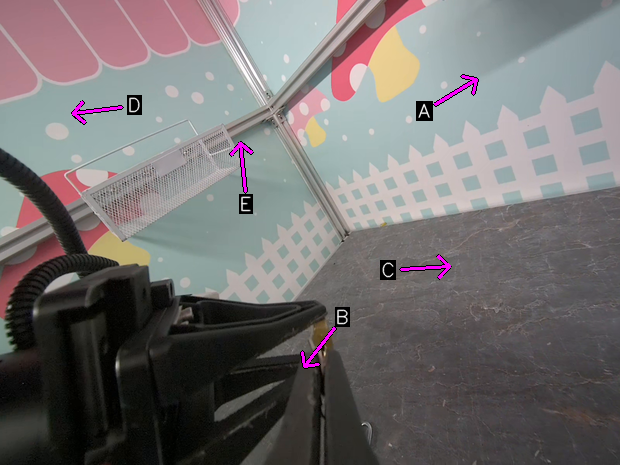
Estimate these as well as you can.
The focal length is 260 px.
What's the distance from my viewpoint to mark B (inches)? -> 3.3
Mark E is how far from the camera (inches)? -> 27.9
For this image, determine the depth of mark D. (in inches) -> 20.5
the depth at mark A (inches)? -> 16.8
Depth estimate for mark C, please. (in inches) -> 16.9
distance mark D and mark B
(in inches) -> 26.8
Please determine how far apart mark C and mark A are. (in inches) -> 12.0
